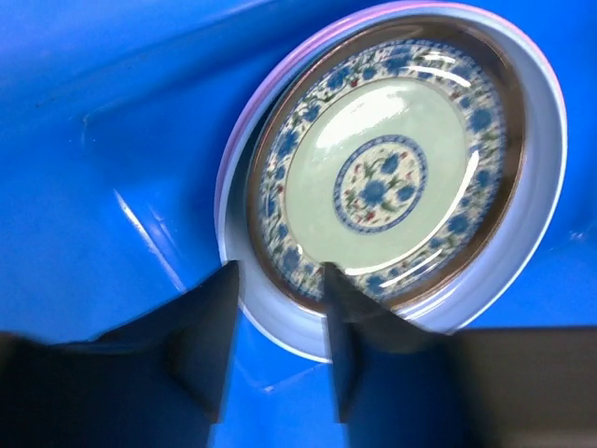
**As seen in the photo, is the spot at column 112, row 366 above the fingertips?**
No

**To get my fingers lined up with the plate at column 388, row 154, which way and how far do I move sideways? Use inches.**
Right: 2.0 inches

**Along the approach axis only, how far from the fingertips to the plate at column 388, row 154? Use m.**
~0.062 metres

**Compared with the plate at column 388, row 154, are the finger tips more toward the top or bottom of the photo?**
Bottom

